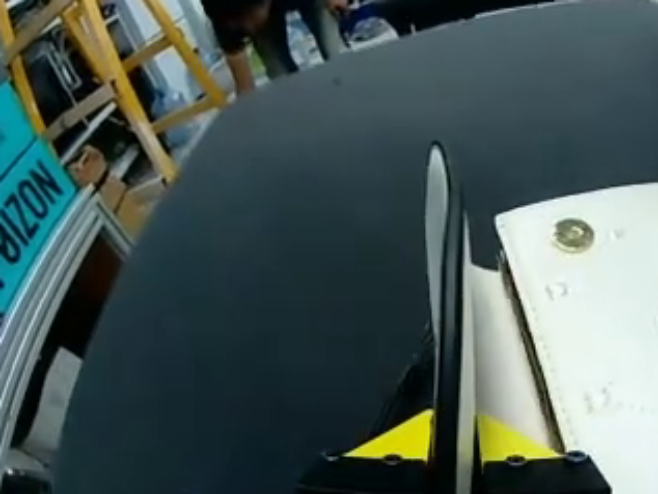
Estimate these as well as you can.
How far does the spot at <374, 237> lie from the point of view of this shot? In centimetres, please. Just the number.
30.4
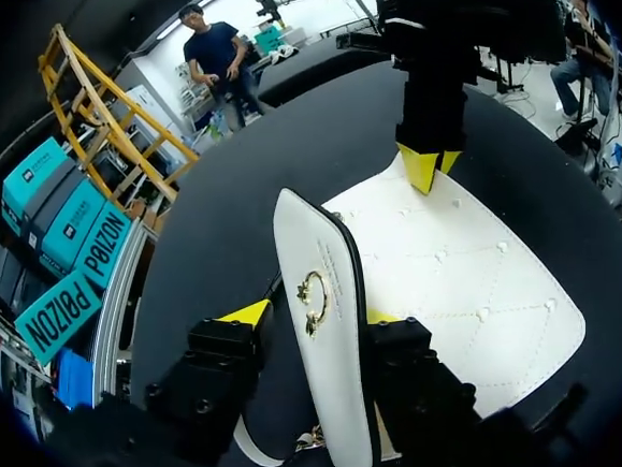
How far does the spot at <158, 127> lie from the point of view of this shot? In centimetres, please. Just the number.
128.9
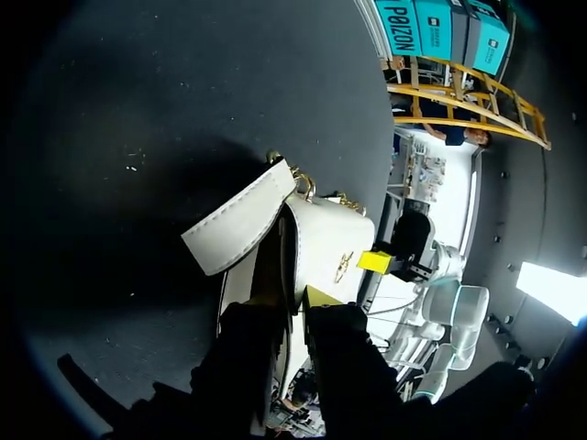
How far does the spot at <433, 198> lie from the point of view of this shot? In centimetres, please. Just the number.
385.3
